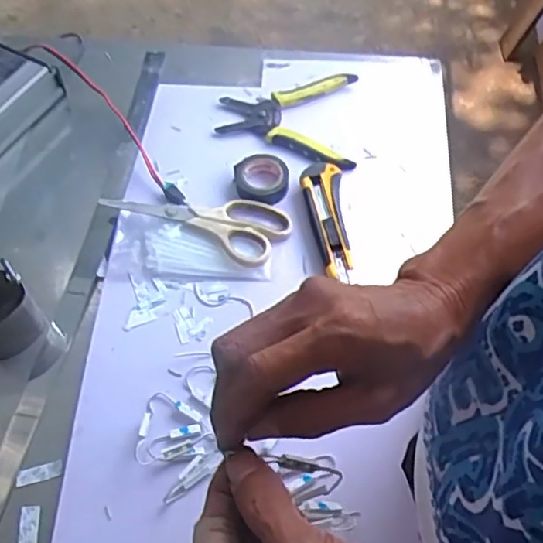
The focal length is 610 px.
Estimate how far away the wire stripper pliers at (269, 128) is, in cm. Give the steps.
Edges: (215, 131), (357, 76)
Real span parallel to the image plane: about 17.1 cm
Span in pixels = sqrt((357 - 215)^2 + (131 - 76)^2) = 152 px
Depth = focal length * real span / span in pixels = 610 * 17.1 / 152 = 68.6 cm
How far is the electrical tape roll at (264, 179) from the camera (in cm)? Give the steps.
Edges: (233, 179), (289, 179)
Real span parallel to the image plane: about 5.8 cm
Span in pixels = 289 - 233 = 56 px
Depth = focal length * real span / span in pixels = 610 * 5.8 / 56 = 63.2 cm
